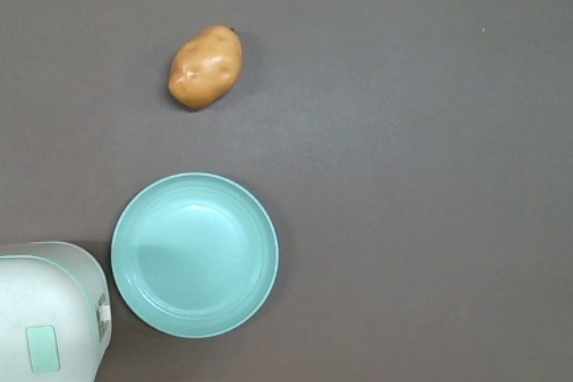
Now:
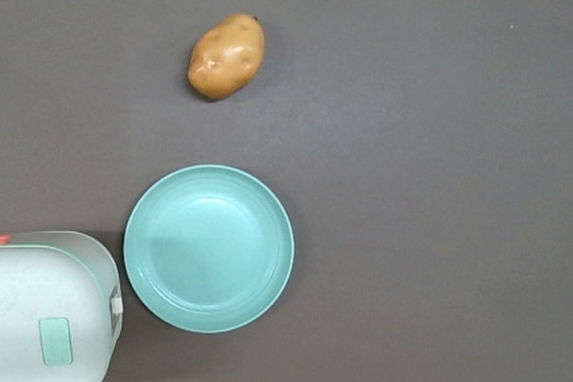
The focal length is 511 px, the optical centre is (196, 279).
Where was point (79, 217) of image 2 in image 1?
[67, 227]
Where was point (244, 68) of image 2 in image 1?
[223, 77]
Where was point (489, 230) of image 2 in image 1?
[470, 229]
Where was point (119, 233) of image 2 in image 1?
[106, 242]
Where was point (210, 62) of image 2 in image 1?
[189, 73]
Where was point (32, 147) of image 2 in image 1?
[19, 160]
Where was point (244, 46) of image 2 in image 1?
[222, 57]
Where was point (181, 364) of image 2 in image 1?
[172, 369]
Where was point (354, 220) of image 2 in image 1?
[337, 222]
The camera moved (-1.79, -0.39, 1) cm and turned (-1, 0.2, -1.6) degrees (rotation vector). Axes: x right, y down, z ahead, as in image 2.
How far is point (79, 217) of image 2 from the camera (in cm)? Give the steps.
In image 1: (67, 227)
Lens distortion: small
With the camera's turn undone = (67, 227) rotated by (1, -0.2, 1.6) degrees = (66, 214)
Disparity in x = 66 - 79 = -13 px
Pixels from centre = 66 - 196 = -130 px
Depth = (focal length * move right - pixels from centre * move ahead) / disparity = (511 * (-1.79) - (-130) * 1) / (-13) = (-914.69 - (-130)) / (-13) = -784.69 / (-13) = 60.4 cm
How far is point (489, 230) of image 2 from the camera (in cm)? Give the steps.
In image 1: (470, 229)
Lens distortion: small
With the camera's turn undone = (470, 229) rotated by (1, -0.2, 1.6) degrees = (470, 228)
Disparity in x = 470 - 489 = -19 px
Pixels from centre = 470 - 196 = 274 px
Depth = (focal length * move right - pixels from centre * move ahead) / disparity = (511 * (-1.79) - 274 * 1) / (-19) = (-914.69 - 274) / (-19) = -1188.69 / (-19) = 62.6 cm
